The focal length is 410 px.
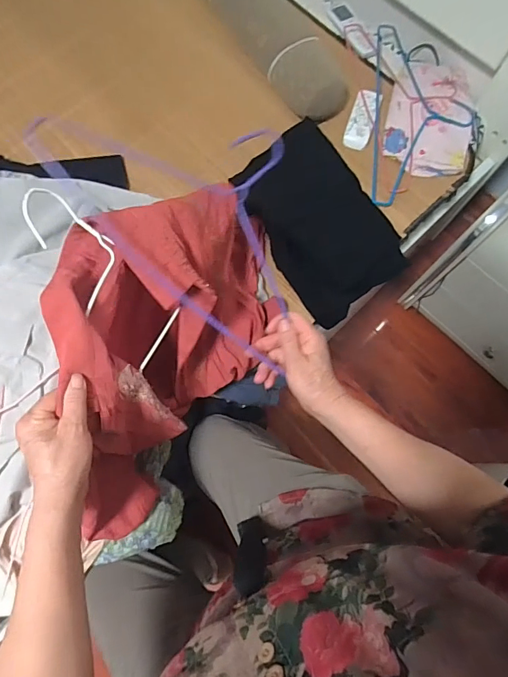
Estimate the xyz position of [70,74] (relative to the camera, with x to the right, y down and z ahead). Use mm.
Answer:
(-403, -578, 905)

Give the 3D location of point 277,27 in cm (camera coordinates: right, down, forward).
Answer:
(5.1, -68.1, 90.4)

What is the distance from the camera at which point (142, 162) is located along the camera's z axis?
0.830 metres

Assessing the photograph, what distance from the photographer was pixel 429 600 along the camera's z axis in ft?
0.851

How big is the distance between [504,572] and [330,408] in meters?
0.235

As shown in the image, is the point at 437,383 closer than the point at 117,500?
No

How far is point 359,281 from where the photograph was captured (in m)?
0.757

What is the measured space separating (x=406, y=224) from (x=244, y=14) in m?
0.614

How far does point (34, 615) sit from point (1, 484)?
31.5 centimetres

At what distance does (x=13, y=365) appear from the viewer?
0.601m

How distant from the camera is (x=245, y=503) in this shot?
1.900 feet

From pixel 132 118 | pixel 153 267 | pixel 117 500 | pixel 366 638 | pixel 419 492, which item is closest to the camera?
pixel 366 638

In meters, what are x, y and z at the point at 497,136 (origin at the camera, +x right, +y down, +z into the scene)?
(0.511, -0.425, 0.868)

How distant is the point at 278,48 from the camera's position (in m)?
0.890

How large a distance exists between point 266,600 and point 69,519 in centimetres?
19.2

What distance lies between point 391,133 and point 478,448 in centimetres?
77.4

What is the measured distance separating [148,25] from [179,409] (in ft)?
2.935

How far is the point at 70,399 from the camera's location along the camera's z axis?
41.9 centimetres

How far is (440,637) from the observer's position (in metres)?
0.236

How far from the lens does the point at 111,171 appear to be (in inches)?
32.47

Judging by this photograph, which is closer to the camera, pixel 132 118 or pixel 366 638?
pixel 366 638

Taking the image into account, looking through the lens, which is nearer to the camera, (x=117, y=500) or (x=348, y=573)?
(x=348, y=573)

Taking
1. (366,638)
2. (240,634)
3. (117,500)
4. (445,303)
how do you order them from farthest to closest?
1. (445,303)
2. (117,500)
3. (240,634)
4. (366,638)
